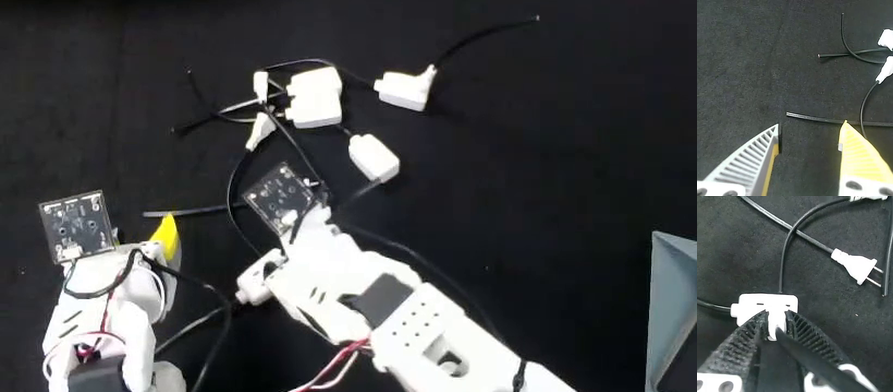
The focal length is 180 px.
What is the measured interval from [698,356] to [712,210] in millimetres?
146

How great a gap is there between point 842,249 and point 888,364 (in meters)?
0.112

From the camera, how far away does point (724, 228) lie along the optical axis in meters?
0.189

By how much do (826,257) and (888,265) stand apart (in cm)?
5.8

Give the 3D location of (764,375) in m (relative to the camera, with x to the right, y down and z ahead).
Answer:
(-0.027, 0.072, 0.164)

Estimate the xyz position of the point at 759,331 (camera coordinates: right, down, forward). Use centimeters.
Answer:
(-2.1, 2.2, 11.0)

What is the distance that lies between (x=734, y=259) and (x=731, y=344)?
10.8 cm

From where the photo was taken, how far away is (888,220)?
0.189 m

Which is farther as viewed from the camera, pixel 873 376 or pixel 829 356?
pixel 873 376

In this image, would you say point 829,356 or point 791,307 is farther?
point 791,307

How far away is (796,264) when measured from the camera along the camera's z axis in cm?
18.1

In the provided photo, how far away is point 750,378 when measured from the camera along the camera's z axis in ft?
0.272

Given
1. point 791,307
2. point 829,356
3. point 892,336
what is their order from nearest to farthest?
1. point 829,356
2. point 791,307
3. point 892,336

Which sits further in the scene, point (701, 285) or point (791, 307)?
point (701, 285)

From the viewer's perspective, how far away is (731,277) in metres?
0.179

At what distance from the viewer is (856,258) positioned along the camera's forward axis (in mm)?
172

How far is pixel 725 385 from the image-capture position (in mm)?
74

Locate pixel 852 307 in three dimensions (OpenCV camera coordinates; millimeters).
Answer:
(54, 13, 174)

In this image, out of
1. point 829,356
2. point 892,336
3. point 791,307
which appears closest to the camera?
point 829,356

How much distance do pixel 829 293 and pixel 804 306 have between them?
0.090 ft

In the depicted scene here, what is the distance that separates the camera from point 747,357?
89mm

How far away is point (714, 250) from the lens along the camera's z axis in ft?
0.605

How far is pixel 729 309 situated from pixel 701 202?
12.0 centimetres
